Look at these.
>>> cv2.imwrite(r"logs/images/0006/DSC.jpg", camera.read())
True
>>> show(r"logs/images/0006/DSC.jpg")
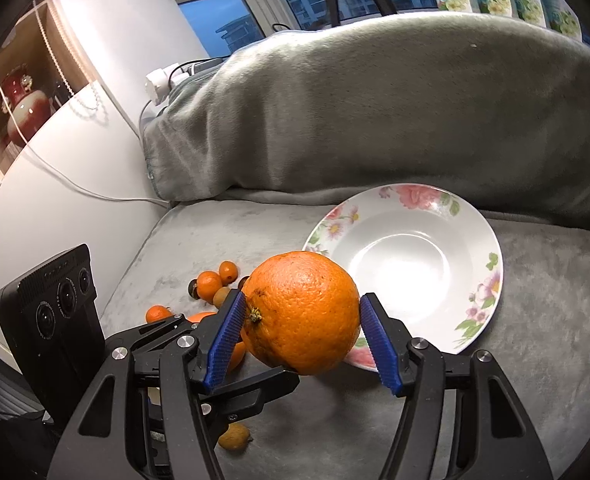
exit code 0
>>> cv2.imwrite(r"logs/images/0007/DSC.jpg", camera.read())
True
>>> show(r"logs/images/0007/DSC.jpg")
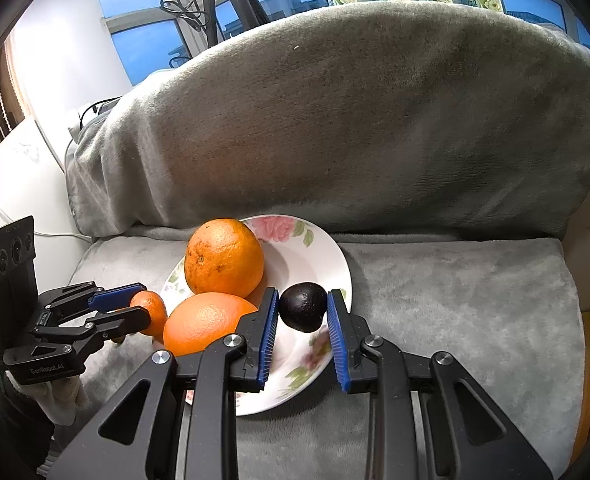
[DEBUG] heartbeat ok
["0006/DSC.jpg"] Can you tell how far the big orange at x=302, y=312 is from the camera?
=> Depth: 0.10 m.
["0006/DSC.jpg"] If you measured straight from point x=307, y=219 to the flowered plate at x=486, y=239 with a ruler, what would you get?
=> I get 0.21 m.
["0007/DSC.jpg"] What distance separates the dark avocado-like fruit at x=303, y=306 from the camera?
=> Approximately 0.12 m.
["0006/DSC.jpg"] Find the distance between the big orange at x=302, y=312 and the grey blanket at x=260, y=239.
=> Approximately 0.21 m.
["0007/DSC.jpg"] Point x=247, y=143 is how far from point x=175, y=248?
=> approx 0.20 m
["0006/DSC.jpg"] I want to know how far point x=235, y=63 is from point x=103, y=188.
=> Roughly 0.39 m in a straight line.
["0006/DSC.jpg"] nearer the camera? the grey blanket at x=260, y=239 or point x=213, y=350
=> Looks like point x=213, y=350.
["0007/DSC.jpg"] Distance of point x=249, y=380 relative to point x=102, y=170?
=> About 0.35 m apart.
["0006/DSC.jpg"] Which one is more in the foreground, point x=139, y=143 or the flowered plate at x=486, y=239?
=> The flowered plate at x=486, y=239, it seems.
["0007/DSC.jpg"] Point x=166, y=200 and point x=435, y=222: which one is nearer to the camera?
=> Point x=435, y=222 sits closer.
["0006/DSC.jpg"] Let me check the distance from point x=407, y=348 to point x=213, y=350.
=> I get 0.07 m.
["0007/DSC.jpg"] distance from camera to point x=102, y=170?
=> 0.24 m, roughly.
